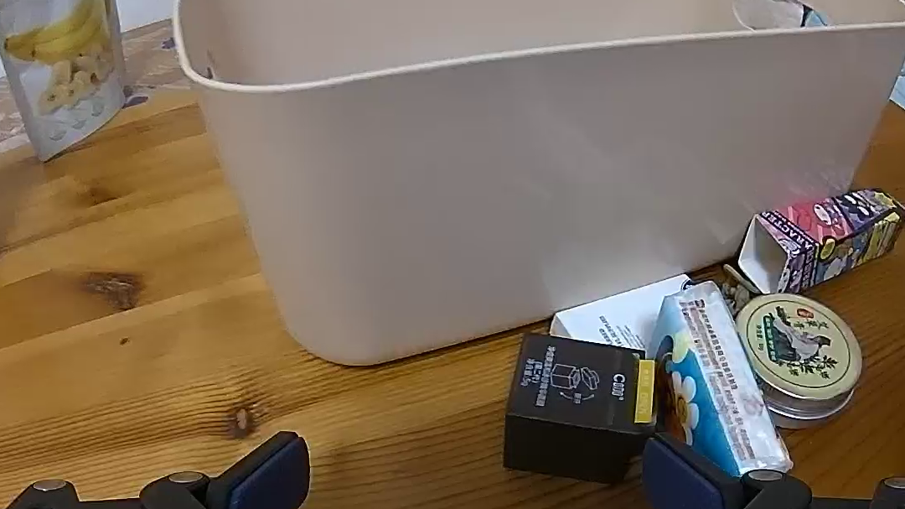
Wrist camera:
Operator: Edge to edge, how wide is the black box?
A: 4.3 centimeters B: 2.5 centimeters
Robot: A
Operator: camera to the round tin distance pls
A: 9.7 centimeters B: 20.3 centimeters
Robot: B
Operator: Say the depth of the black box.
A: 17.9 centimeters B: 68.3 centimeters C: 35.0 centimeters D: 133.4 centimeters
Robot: A
